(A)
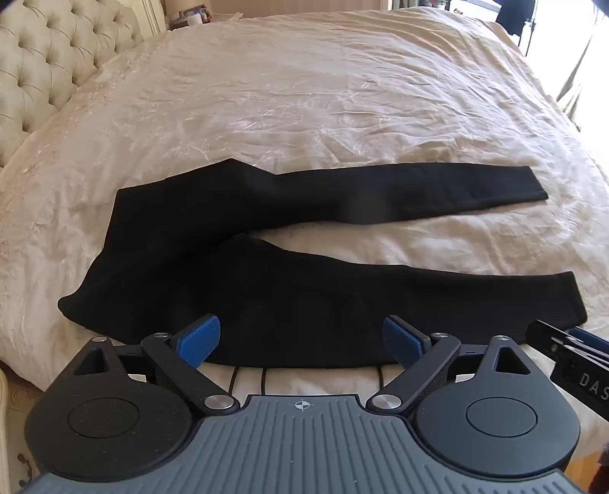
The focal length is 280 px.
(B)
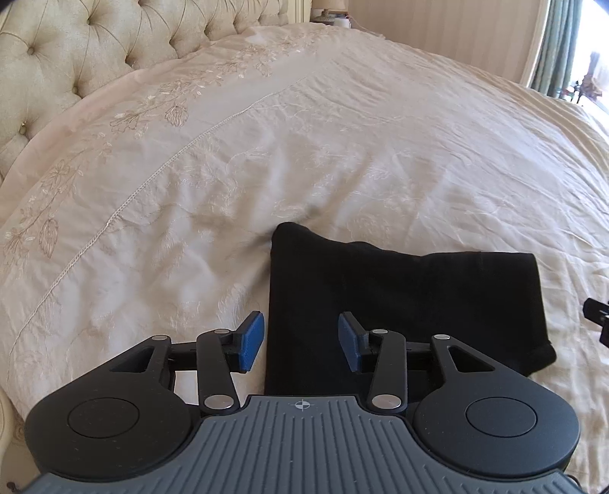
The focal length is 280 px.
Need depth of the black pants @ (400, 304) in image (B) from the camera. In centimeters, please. 27.4 cm
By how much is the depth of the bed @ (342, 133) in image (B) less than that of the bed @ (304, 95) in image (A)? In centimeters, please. 12.1 cm
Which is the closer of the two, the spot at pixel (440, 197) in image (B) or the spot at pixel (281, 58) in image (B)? the spot at pixel (440, 197) in image (B)
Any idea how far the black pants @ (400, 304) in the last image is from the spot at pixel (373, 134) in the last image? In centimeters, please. 35.0 cm
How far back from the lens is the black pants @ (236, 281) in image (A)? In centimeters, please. 35.8 cm
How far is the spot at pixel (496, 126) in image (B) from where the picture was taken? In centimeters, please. 58.9 cm
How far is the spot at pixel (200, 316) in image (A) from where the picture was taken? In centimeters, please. 34.1 cm
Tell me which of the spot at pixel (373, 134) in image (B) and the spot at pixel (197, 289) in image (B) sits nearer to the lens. the spot at pixel (197, 289) in image (B)
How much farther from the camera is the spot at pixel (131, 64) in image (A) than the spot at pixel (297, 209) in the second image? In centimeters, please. 39.3 cm
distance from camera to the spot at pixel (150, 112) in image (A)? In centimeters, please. 64.3 cm
